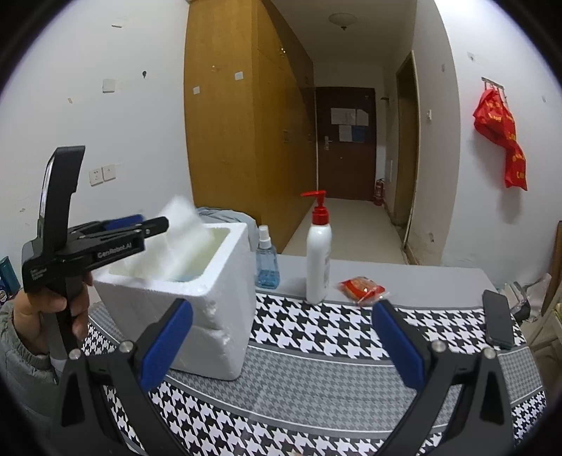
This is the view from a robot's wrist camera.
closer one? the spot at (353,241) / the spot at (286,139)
spot at (286,139)
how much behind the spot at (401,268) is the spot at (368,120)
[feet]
8.4
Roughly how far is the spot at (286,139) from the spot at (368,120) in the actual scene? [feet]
6.9
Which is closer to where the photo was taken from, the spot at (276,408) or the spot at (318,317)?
spot at (276,408)
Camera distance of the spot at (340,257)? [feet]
6.5
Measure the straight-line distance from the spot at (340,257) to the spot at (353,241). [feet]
1.2
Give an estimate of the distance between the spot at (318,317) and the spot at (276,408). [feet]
0.6
